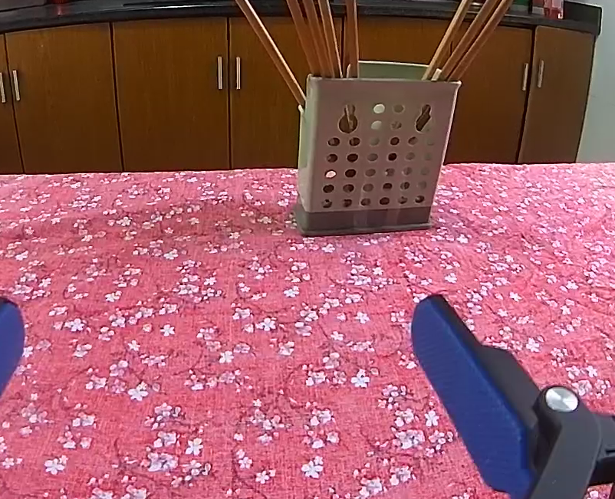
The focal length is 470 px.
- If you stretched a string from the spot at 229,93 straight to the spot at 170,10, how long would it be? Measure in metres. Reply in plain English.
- Best guess: 0.34 m.
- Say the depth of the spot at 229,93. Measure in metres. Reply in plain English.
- About 1.49 m from the camera.
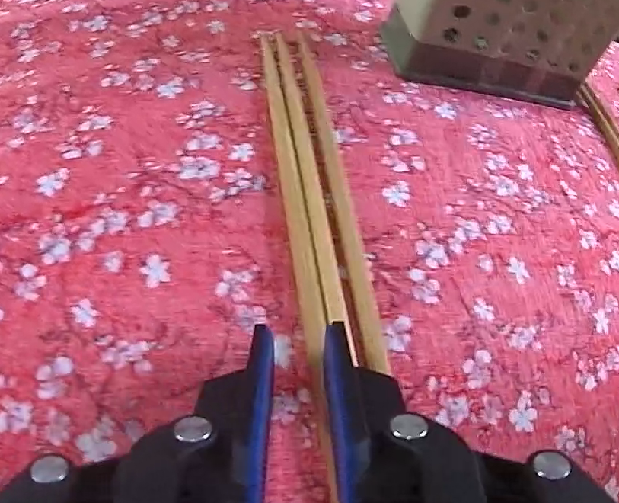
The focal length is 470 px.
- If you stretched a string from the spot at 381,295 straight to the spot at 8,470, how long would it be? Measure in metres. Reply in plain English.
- Best guess: 0.13 m.
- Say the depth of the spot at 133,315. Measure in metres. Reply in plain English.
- About 0.13 m from the camera.
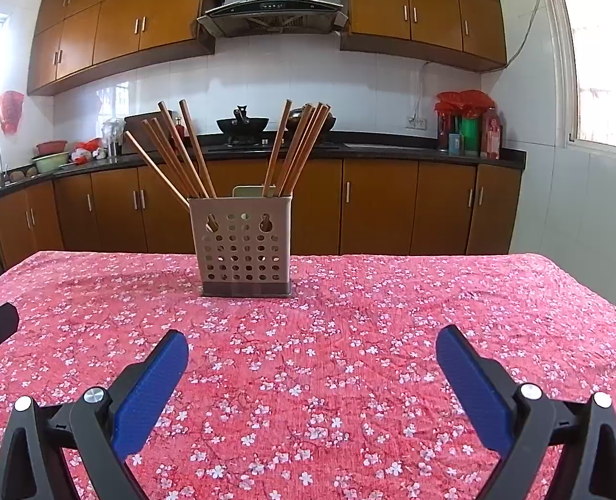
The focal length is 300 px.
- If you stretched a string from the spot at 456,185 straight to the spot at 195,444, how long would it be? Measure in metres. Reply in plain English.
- Best guess: 1.74 m.
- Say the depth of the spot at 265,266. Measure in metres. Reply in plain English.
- About 0.40 m from the camera.
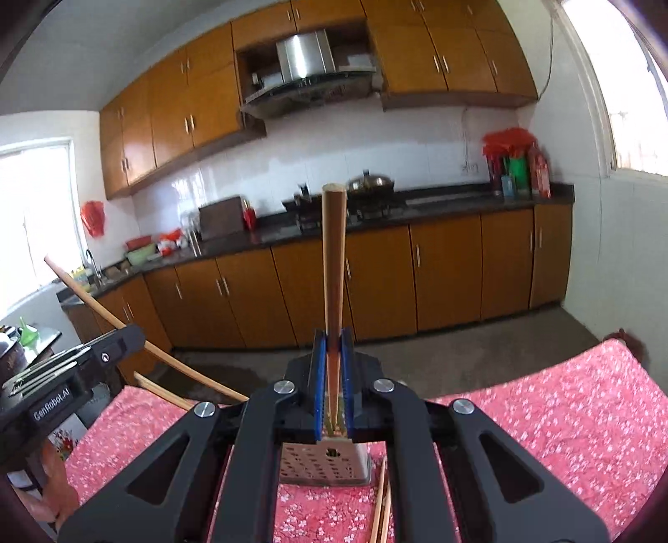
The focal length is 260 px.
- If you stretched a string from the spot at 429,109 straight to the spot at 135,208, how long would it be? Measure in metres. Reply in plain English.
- Best guess: 2.91 m.
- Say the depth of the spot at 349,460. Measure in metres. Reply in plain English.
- About 0.23 m from the camera.
